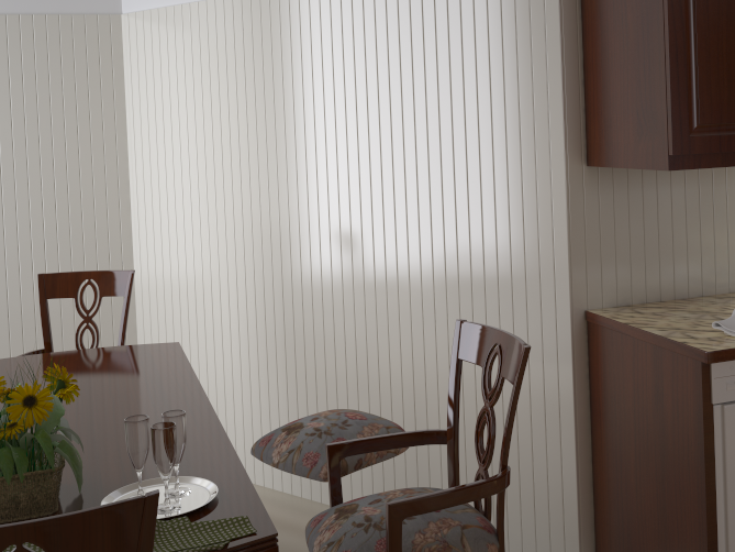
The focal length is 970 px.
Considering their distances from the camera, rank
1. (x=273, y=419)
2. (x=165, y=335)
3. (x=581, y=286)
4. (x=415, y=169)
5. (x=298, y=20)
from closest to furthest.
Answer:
(x=581, y=286)
(x=415, y=169)
(x=298, y=20)
(x=273, y=419)
(x=165, y=335)

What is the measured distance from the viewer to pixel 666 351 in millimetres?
2596

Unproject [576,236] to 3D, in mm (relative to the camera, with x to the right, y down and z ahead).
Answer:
(640, -118, 2954)

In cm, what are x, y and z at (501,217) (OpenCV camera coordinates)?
(43, -19, 309)

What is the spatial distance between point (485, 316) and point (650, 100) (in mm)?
956

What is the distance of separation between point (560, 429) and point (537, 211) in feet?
2.23

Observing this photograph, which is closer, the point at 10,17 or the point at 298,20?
the point at 298,20

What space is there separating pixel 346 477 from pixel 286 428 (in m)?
1.01

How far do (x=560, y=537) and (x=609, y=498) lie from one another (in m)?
0.24

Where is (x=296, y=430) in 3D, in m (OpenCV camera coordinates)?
(-0.19, 0.41, 2.73)

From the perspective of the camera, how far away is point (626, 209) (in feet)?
9.82

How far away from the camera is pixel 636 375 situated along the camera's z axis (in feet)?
9.04

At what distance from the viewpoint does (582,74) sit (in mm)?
2888

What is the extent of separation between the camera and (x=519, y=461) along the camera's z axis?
3.19 m

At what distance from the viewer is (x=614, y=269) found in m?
3.01

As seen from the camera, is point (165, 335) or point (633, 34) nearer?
point (633, 34)

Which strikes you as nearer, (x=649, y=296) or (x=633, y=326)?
(x=633, y=326)

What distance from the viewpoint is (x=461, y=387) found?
3302 mm

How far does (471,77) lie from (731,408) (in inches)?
50.7

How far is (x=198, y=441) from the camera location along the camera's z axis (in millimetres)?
2149

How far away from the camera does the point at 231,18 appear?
12.4 ft

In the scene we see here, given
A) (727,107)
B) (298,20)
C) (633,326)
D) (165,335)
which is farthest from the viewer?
(165,335)

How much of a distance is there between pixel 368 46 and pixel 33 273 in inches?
74.6
